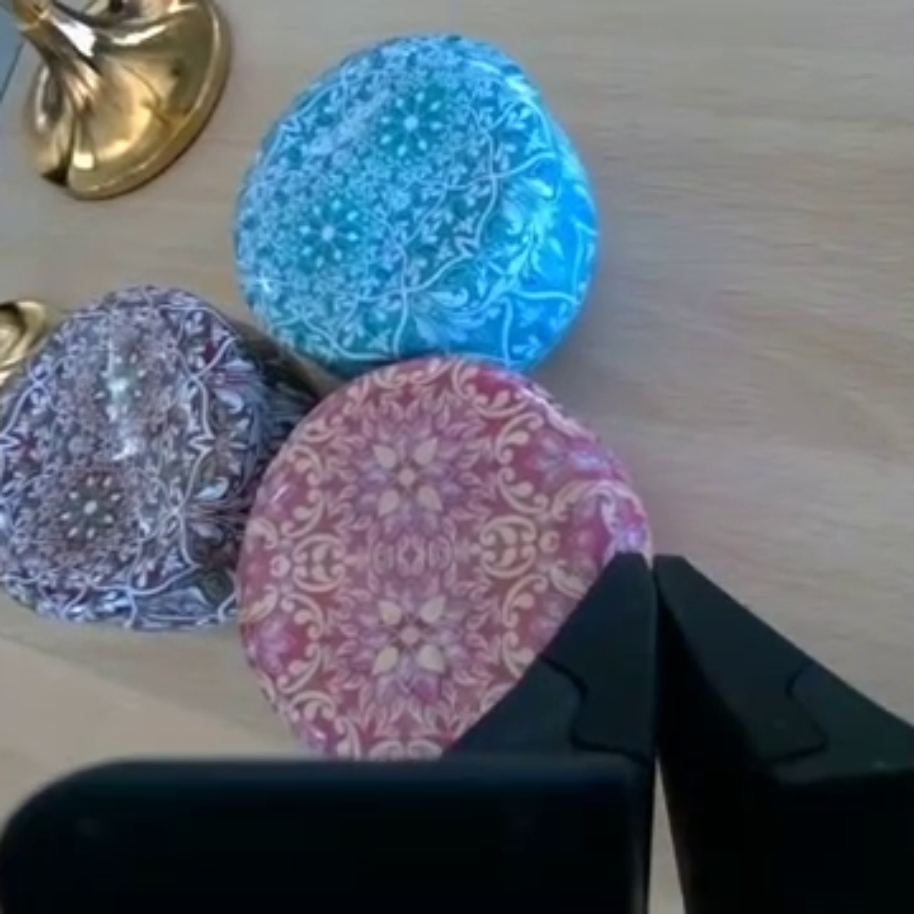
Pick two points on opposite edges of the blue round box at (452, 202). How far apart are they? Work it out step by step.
Actual span: about 6.4 cm
Edge pixels: (236, 212), (593, 197)
Span in the image = sqrt((593 - 236)^2 + (212 - 197)^2) = 357 px
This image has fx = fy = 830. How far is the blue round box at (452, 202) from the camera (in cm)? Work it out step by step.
Depth = focal length * actual span / span in the image = 830 * 6.4 / 357 = 14.9 cm
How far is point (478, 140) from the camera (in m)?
0.135
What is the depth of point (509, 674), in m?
0.105
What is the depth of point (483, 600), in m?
0.109
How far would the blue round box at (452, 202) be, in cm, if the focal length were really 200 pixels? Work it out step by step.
Depth = focal length * actual span / span in the image = 200 * 6.4 / 357 = 3.6 cm
